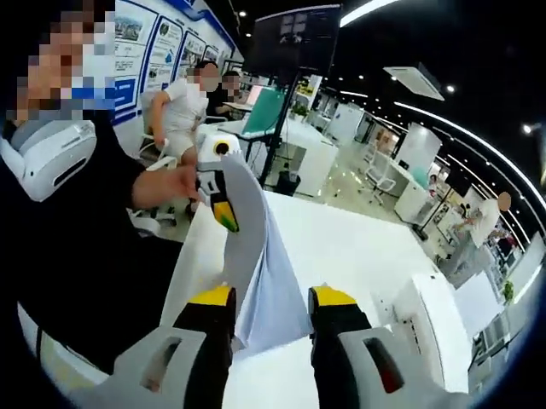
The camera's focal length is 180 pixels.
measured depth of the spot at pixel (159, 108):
87.8 cm.
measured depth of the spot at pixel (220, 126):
86.5 cm.
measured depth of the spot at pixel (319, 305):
7.9 cm.
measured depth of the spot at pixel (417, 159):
407.4 cm.
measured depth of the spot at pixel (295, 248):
52.9 cm.
